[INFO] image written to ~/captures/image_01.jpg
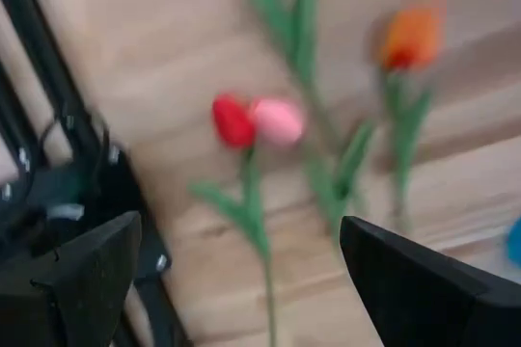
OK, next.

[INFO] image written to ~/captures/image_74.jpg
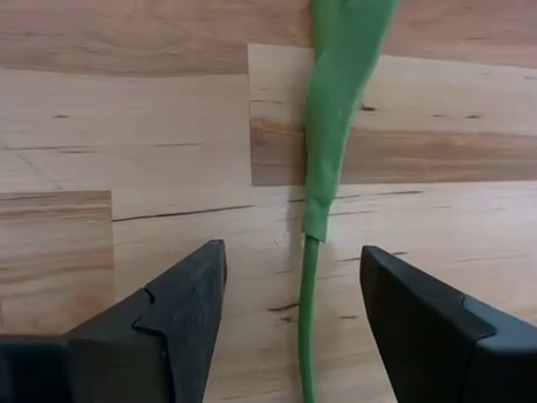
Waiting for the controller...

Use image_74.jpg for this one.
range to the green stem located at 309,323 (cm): 10.2
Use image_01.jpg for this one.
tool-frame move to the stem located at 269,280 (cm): right by 4.1, then down by 14.8, then forward by 16.0
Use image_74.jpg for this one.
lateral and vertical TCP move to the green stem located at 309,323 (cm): right by 0.3, then down by 1.2
